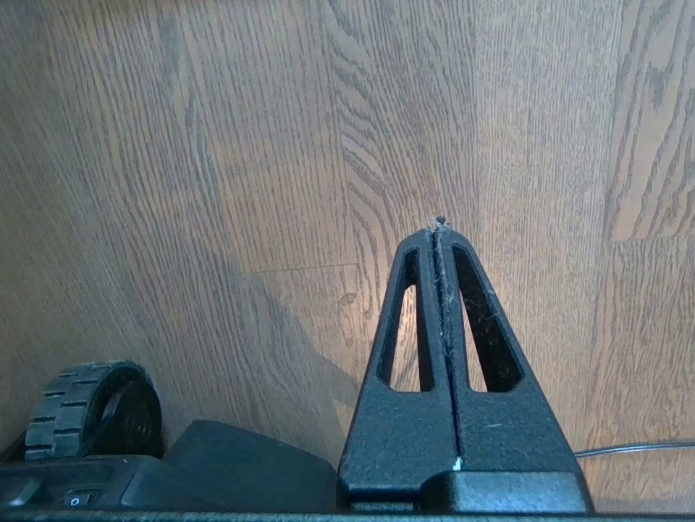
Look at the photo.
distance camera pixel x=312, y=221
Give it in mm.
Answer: Pixel x=312, y=221 sits about 463 mm away.
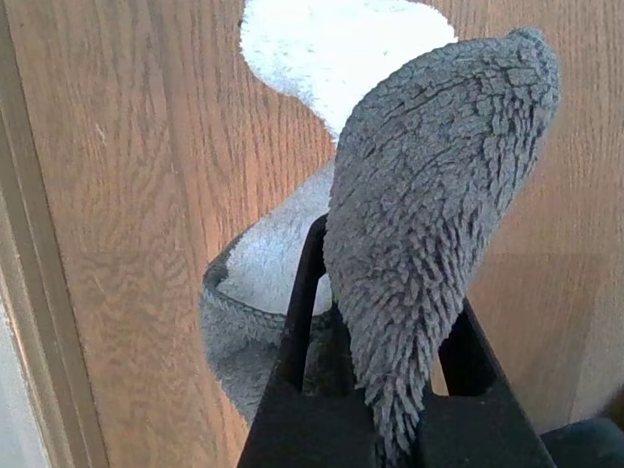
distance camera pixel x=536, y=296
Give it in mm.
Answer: Pixel x=536, y=296 sits about 504 mm away.
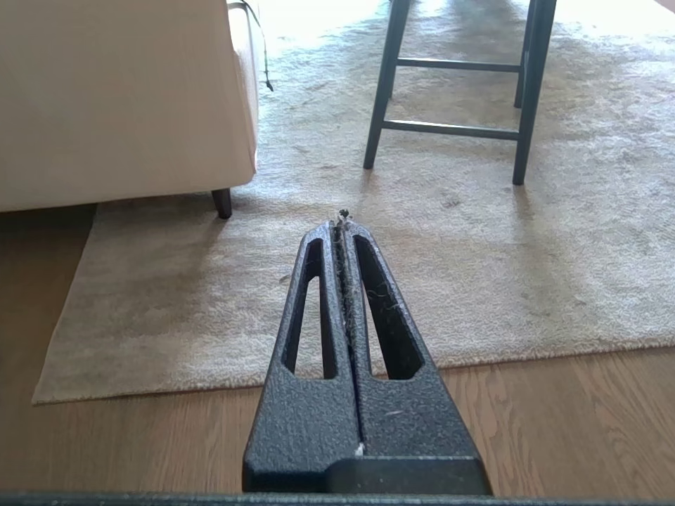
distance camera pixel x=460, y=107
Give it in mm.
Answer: Pixel x=460, y=107 sits about 1365 mm away.
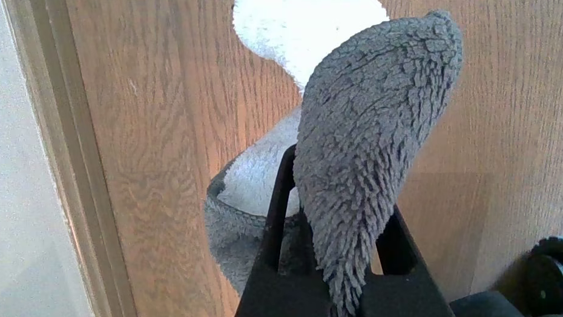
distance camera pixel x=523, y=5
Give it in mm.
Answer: Pixel x=523, y=5 sits about 412 mm away.
